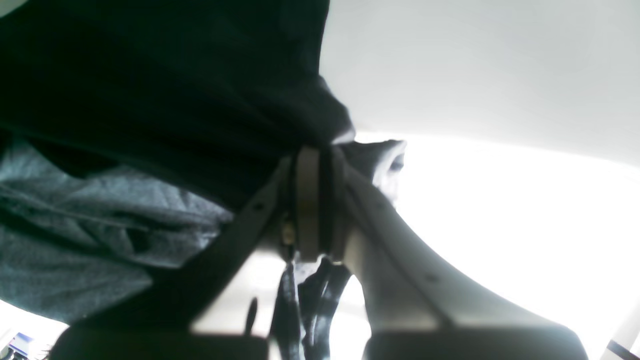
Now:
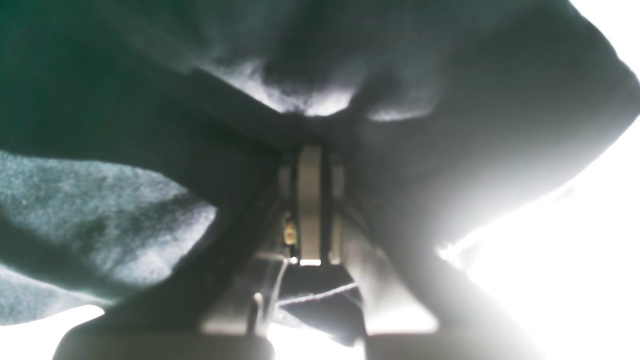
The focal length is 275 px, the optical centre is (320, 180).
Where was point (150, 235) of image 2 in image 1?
[178, 247]
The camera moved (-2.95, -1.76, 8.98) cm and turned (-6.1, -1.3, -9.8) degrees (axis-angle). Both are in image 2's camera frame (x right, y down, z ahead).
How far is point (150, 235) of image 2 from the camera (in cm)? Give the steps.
Match in image 1: (178, 247)
Lens distortion: small
Without the rotation = (178, 247) rotated by (6.1, 1.3, 9.8) degrees = (181, 192)
Shift in y = 192 − 235 = -43 px
Pixels from centre = 192 − 180 = 12 px
Depth = (focal length × move down − pixels from centre × move ahead) / shift = (275 × (-1.76) − 12 × 8.98) / (-43) = (-484 − 107.76) / (-43) = -591.76 / (-43) = 13.8 cm
